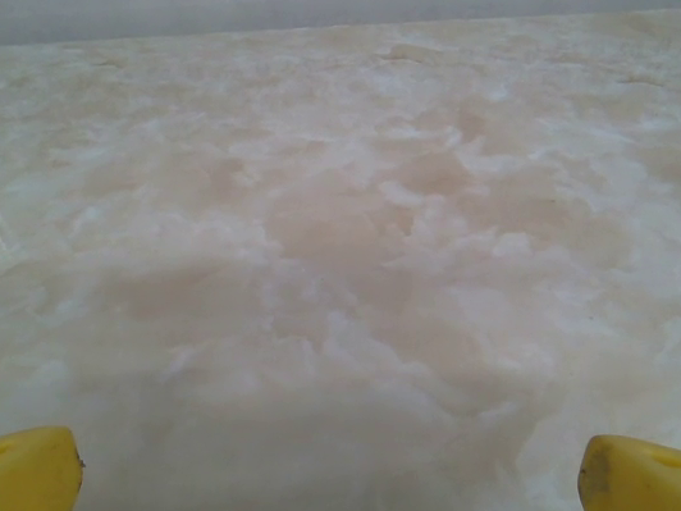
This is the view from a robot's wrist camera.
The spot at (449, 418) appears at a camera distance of 7 inches.
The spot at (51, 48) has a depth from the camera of 15 inches.
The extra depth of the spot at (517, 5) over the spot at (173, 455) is 10 inches.
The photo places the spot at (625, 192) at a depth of 10 inches.
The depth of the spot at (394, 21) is 17 inches.
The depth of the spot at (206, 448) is 6 inches.
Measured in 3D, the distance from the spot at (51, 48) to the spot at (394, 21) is 11 inches.
